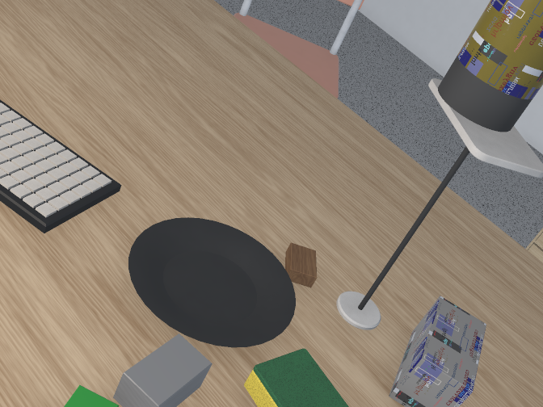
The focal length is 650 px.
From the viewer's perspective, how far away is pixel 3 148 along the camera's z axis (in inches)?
30.86

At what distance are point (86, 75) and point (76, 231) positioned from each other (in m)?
0.360

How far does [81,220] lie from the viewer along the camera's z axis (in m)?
0.763

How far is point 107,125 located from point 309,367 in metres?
0.469

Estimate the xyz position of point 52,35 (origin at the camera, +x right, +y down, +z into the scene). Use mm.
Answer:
(-358, -276, 1072)

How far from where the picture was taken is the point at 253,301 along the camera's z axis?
76.2 centimetres

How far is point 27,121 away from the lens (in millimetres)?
846

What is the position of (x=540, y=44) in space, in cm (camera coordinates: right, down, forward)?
(24.8, -14.6, 59.5)

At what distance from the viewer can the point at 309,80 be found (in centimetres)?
133.4

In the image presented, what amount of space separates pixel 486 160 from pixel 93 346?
0.414 m

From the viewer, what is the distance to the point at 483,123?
0.645 metres

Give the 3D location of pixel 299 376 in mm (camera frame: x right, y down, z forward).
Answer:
(28, 176, 660)

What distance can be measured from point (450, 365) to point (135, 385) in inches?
13.38

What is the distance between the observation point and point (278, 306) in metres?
0.758

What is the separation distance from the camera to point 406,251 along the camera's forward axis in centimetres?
97.8

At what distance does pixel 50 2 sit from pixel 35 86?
293mm

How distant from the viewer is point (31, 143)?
81.0 centimetres
